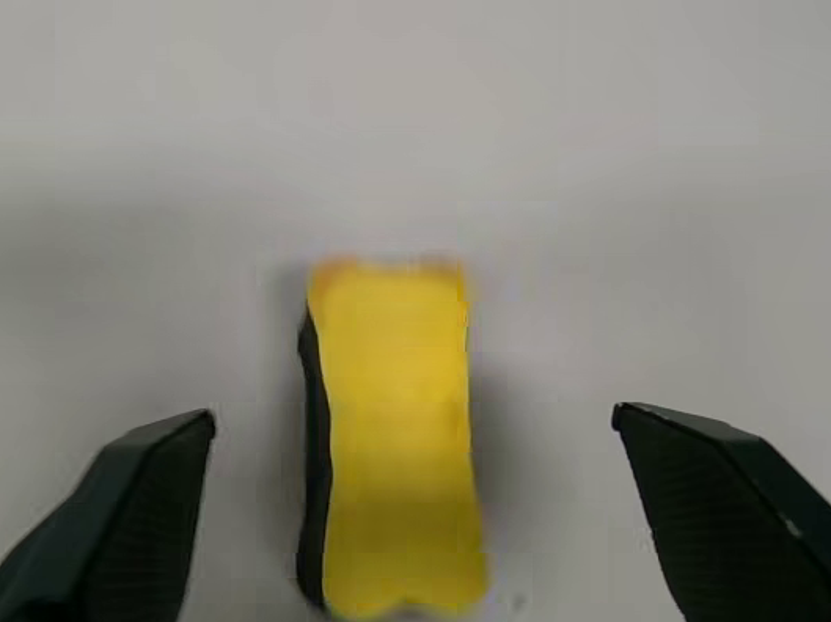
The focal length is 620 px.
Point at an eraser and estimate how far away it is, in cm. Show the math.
Location: (395, 440)
Edge pixels: (369, 264), (395, 613)
Size in pixels = sqrt((395 - 369)^2 + (613 - 264)^2) = 350 px
True size: about 7.4 cm
Distance = focal length * true size / size in pixels = 620 * 7.4 / 350 = 13.1 cm
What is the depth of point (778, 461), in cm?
7.2
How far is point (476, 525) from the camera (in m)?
0.127
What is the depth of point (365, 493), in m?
0.126
